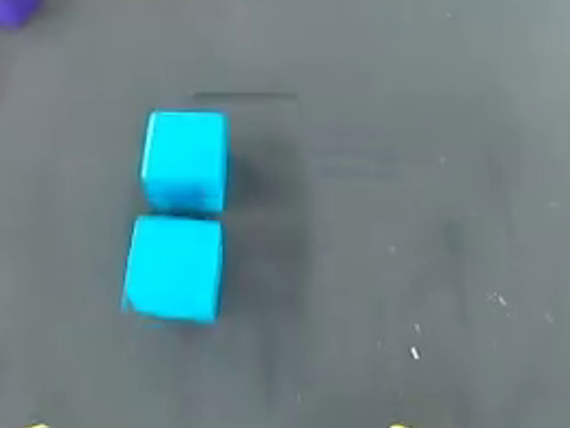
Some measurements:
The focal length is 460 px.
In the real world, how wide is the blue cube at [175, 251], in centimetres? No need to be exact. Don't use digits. Three centimetres
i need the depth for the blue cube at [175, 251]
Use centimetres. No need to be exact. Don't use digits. Fifteen centimetres
